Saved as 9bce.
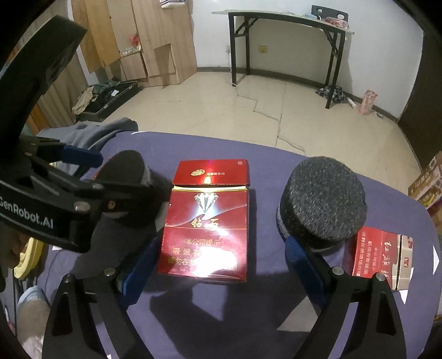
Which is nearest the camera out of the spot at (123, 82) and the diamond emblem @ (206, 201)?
diamond emblem @ (206, 201)
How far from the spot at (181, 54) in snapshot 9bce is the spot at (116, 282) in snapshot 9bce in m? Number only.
1.86
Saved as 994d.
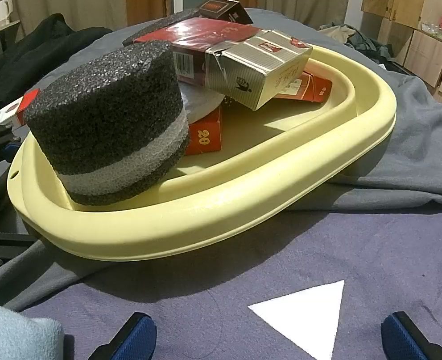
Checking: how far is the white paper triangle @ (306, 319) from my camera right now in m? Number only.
0.09
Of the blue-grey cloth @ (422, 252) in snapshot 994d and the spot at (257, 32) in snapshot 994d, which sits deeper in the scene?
spot at (257, 32) in snapshot 994d
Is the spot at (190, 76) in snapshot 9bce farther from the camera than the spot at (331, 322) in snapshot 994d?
Yes.
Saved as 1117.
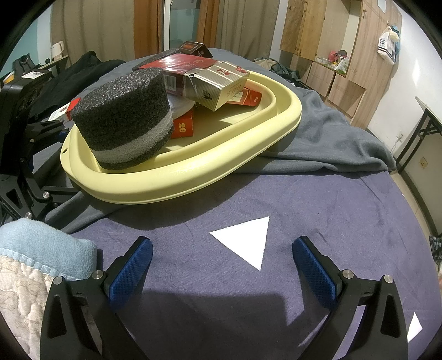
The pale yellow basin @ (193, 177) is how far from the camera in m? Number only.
0.09
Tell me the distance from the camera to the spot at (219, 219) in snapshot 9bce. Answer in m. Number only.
0.11
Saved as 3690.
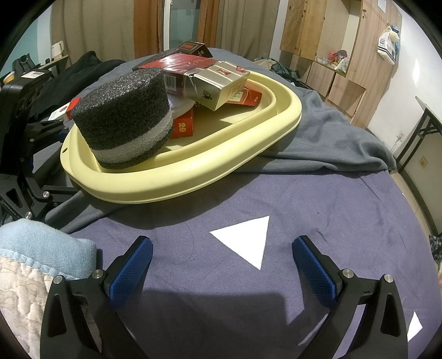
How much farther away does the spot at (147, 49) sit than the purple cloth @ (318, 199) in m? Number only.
0.49
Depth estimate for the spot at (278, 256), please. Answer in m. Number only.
0.10
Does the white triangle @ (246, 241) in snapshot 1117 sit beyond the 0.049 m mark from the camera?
Yes.
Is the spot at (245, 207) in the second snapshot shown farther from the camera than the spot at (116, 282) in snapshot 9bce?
Yes.
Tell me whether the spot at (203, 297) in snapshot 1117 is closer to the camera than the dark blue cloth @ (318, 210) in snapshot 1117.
Yes.
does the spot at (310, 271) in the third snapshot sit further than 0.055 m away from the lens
Yes.
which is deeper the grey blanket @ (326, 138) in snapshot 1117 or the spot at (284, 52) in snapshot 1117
spot at (284, 52) in snapshot 1117
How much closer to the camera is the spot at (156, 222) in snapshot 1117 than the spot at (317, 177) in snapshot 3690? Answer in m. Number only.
0.03
